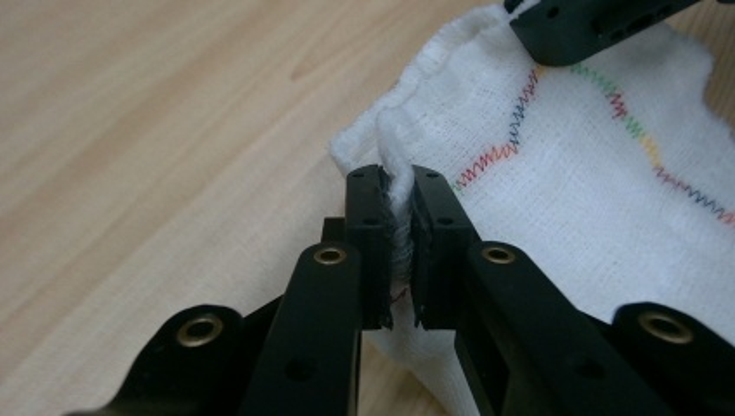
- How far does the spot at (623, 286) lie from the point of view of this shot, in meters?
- I'd say 0.103 m.
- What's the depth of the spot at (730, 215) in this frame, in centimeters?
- It's about 11.2 cm away.
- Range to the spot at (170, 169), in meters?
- 0.137 m from the camera.
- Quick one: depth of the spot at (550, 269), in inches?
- Maybe 4.1 in.
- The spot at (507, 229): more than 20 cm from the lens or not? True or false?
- False
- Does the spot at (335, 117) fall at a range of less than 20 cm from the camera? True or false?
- True
